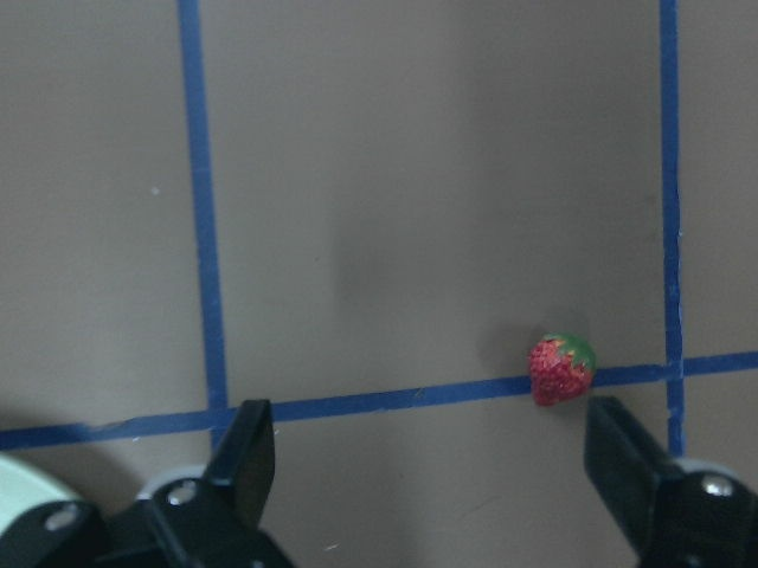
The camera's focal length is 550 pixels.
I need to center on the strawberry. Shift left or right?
right

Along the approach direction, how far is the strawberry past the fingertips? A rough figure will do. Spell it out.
one hundred two millimetres

